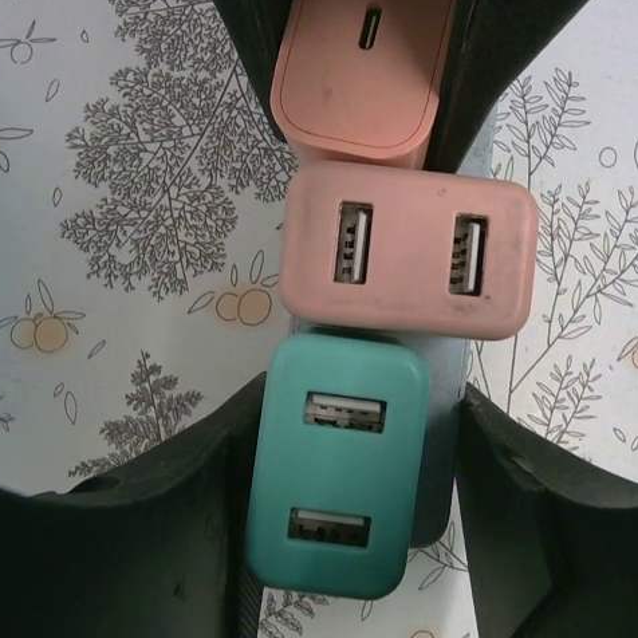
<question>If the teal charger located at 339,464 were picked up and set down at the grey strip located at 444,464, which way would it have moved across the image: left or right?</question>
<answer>right</answer>
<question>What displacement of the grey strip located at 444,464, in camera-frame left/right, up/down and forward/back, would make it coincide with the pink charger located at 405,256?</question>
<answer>left 12 millimeters / up 42 millimeters / back 35 millimeters</answer>
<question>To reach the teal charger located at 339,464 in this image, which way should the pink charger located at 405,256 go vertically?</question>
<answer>down</answer>
